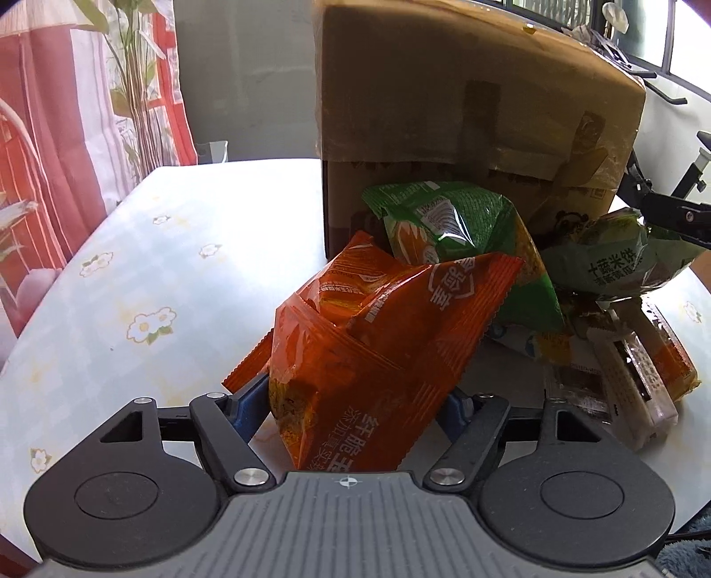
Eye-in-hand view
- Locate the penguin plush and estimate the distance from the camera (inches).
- not in frame
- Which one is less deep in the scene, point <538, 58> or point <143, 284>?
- point <538, 58>
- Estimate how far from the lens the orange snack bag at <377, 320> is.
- 4.3 inches
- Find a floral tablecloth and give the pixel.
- <155, 266>
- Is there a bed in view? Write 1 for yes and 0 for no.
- 0
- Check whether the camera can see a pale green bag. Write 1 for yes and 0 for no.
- 1
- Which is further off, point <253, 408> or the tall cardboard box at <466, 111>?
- the tall cardboard box at <466, 111>
